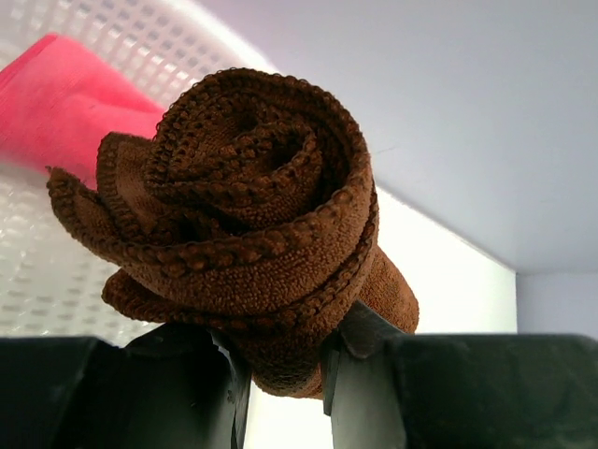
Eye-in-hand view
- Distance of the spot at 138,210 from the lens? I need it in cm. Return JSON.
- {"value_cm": 9.0}
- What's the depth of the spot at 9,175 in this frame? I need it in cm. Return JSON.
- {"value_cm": 25.1}
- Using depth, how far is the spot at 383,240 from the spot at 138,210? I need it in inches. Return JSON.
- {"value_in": 18.7}
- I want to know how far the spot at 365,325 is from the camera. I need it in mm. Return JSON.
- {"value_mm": 83}
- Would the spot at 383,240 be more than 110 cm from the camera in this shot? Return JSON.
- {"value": false}
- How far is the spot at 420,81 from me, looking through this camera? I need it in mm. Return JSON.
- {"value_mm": 308}
